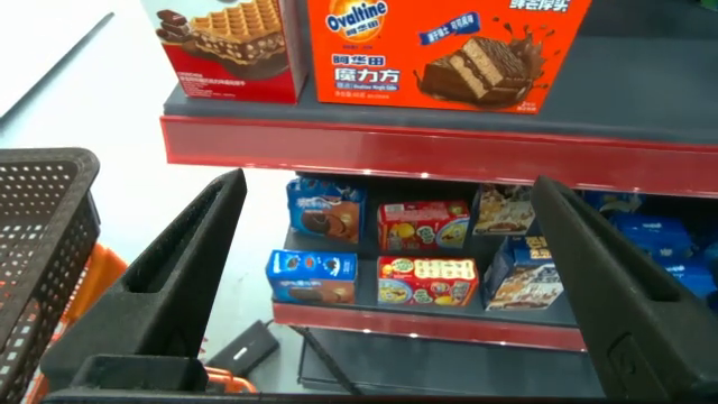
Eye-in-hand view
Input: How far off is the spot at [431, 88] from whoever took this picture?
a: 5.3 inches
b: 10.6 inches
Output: b: 10.6 inches
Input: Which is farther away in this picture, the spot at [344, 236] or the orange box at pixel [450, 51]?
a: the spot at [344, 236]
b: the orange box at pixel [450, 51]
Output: a: the spot at [344, 236]
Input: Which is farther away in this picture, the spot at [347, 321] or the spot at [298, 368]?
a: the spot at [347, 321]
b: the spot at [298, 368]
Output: b: the spot at [298, 368]
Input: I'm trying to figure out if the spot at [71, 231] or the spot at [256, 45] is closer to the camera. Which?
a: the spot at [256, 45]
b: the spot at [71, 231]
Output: a: the spot at [256, 45]
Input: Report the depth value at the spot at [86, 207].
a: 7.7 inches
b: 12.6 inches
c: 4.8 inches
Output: b: 12.6 inches
